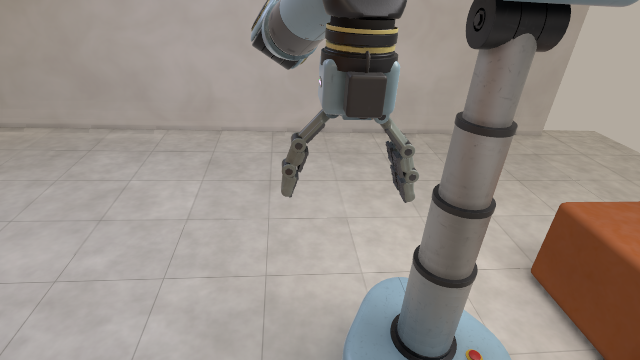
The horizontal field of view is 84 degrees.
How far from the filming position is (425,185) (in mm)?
2471

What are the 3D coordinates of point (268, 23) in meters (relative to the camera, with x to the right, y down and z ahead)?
(-0.067, -0.205, 0.467)

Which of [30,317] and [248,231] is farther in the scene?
[248,231]

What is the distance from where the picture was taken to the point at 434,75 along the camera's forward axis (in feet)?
10.15

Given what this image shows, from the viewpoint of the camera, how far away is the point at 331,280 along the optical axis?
5.355 feet

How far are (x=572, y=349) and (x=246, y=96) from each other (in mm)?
2671

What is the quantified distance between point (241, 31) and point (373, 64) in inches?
109.33

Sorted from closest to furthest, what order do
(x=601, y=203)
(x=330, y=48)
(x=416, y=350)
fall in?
(x=330, y=48) < (x=416, y=350) < (x=601, y=203)

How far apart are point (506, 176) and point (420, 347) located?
2057mm

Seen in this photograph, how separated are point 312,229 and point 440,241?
3.829 ft

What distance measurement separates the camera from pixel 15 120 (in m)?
2.94

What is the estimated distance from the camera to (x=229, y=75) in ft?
9.61

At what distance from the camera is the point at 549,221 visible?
2.16 meters

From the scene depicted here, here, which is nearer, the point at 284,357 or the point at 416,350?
the point at 416,350

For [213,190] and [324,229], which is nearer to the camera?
[324,229]

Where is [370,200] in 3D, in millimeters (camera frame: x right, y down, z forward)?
(320, 130, 2259)

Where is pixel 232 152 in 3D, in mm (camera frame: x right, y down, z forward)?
(-680, -214, 2769)

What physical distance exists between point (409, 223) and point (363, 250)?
1.282 feet

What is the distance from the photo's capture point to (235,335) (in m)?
1.35

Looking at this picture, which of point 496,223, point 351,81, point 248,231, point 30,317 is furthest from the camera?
point 496,223

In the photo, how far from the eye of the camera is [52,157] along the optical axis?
8.319 feet

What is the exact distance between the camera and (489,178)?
756 millimetres

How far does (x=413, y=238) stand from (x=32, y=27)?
307.6 cm
